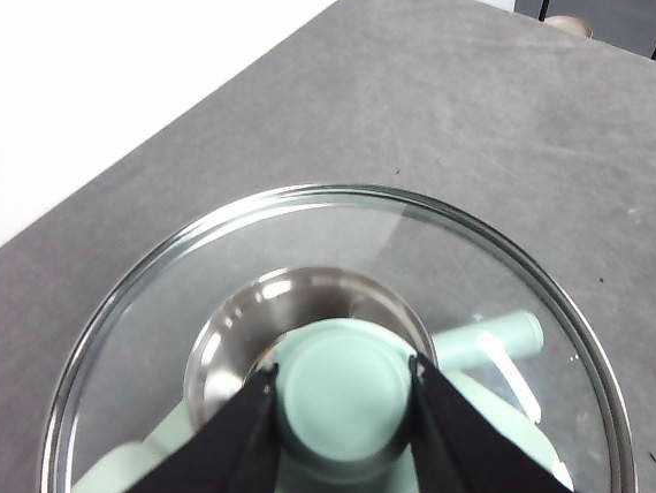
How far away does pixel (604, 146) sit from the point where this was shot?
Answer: 24.2 in
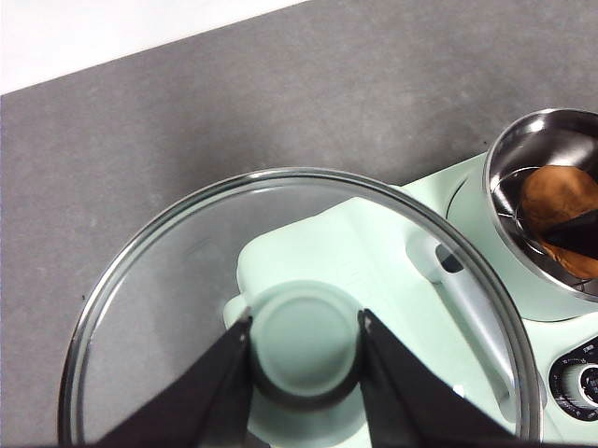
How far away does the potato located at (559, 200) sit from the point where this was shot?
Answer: 13.9 in
